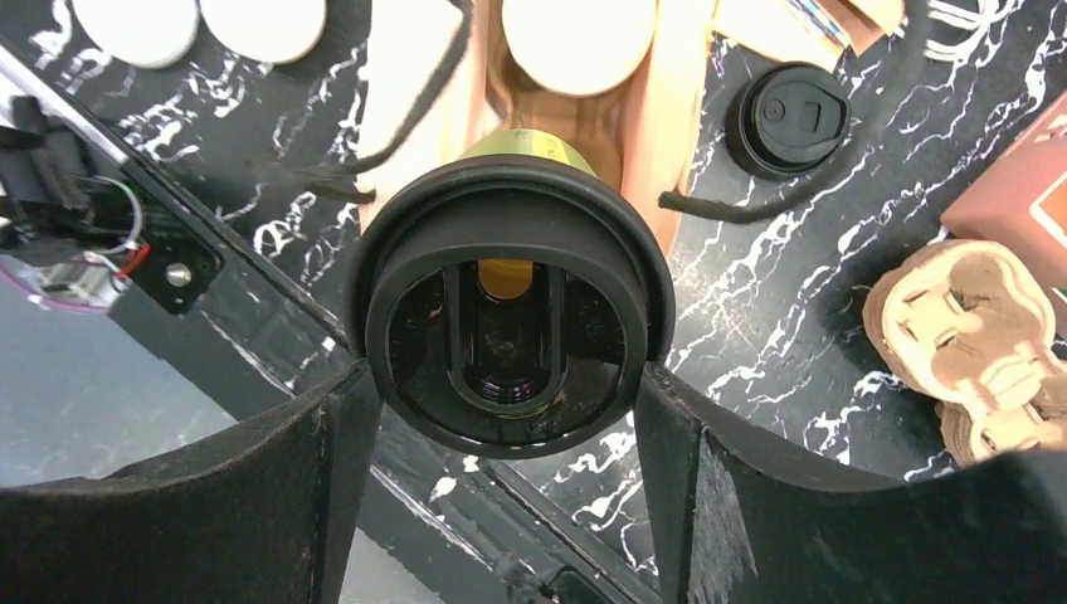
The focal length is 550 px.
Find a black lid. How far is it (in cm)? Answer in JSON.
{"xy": [790, 112], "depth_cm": 41.2}
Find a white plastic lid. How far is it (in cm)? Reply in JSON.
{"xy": [142, 30], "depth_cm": 44.1}
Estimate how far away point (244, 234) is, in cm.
47.9
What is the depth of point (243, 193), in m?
0.476
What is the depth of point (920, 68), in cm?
44.1
